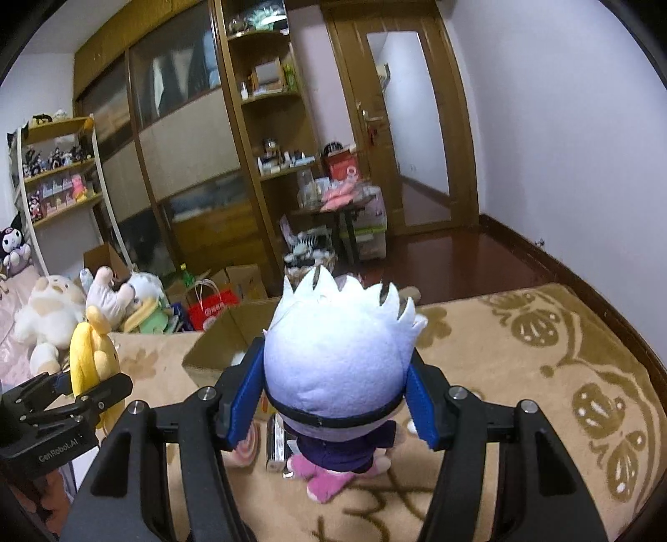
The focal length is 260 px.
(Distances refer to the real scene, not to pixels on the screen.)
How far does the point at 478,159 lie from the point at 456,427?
7.091 feet

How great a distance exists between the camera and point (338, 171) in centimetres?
159.6

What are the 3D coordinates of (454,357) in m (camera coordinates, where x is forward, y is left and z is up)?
(0.324, -0.173, -0.115)

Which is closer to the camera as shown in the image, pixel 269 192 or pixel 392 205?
pixel 269 192

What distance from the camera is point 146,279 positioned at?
979 mm

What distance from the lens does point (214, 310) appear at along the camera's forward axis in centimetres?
100.4

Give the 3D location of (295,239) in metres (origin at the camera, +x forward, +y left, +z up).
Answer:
(1.463, 0.213, 0.213)

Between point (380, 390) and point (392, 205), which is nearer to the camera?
point (380, 390)

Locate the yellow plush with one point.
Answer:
[90,359]

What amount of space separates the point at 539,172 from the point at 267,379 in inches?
63.57

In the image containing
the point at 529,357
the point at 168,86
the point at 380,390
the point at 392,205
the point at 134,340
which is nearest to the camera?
the point at 380,390

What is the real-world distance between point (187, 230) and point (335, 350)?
1.679m

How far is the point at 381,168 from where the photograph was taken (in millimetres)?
1728

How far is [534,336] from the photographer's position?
29.9 centimetres

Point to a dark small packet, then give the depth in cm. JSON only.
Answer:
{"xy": [277, 442], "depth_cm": 23.7}

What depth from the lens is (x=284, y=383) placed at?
0.087 metres

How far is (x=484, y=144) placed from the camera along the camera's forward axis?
1503 millimetres

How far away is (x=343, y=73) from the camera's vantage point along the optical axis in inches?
55.17

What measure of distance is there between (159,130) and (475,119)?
2177 millimetres
